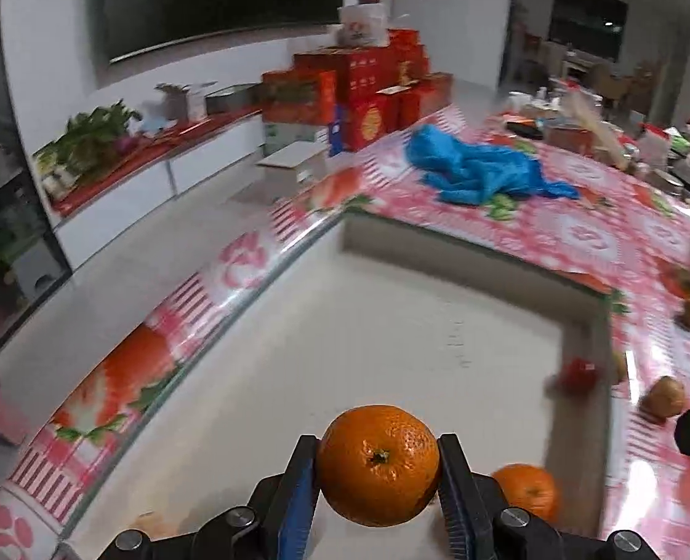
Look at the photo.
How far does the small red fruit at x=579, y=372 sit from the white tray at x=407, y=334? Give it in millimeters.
Roughly 112 mm.
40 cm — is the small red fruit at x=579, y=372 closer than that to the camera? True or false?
True.
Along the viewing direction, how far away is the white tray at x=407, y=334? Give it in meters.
Roughly 0.238 m.
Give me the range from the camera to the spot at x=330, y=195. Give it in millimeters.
Roughly 340 mm.
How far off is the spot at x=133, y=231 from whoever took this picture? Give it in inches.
Roughly 55.8 in.
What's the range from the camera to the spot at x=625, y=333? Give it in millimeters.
Roughly 242 mm.
